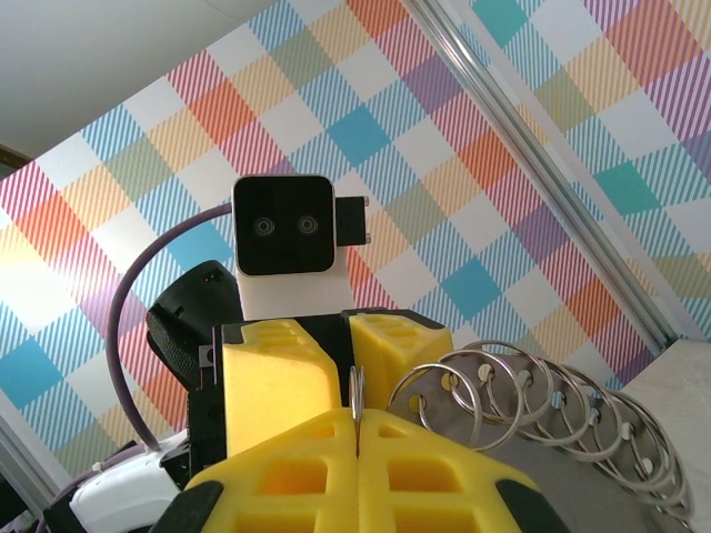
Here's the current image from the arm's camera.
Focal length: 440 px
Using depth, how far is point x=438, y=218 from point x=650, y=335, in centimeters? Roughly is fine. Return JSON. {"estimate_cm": 48}
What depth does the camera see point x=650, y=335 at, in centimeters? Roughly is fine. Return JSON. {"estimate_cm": 84}
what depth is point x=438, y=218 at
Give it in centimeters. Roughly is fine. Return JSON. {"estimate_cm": 81}
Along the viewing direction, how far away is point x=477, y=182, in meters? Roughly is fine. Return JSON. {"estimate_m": 0.82}
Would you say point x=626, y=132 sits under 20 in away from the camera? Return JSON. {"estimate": false}
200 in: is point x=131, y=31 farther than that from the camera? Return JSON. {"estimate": false}
